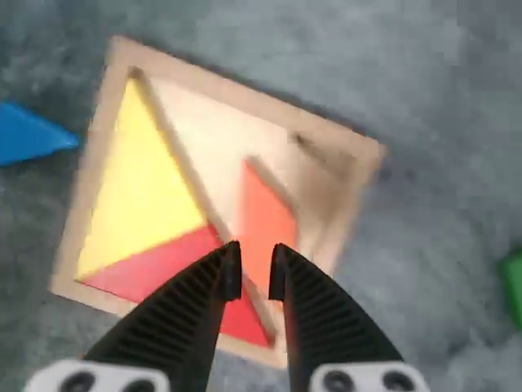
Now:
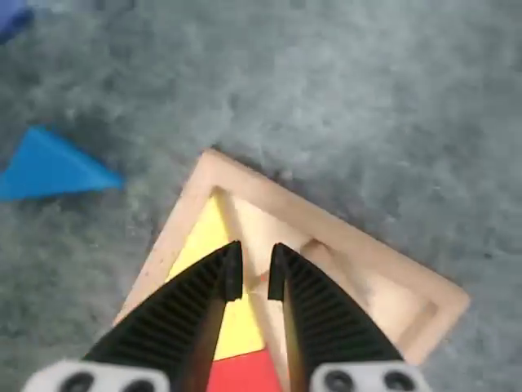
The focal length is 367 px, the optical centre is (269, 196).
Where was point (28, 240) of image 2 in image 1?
[12, 207]
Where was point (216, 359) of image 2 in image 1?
hidden
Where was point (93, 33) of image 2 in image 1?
[47, 17]
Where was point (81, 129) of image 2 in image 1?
[46, 100]
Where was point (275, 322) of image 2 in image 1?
hidden
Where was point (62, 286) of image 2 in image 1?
[46, 246]
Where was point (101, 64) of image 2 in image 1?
[56, 41]
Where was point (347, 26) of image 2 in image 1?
out of view
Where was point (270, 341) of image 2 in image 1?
hidden
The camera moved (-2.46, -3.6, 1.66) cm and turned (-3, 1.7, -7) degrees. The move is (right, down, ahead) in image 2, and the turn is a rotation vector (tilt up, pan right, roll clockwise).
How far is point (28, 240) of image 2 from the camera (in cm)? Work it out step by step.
In image 1: (12, 207)
Lens distortion: small
With the camera's turn undone = (12, 207) rotated by (3, -1.7, 7) degrees = (-3, 155)
Disparity in y = 155 - 240 = -85 px
Pixels from centre = 155 - 196 = -41 px
Depth = (focal length * move down - pixels from centre * move ahead) / disparity = (367 * (-3.6) - (-41) * 1.66) / (-85) = (-1321.2 - (-68.06)) / (-85) = -1253.14 / (-85) = 14.7 cm
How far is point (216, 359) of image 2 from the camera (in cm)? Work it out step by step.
In image 1: hidden, so can't triangulate
Depth by eye: about 15.3 cm
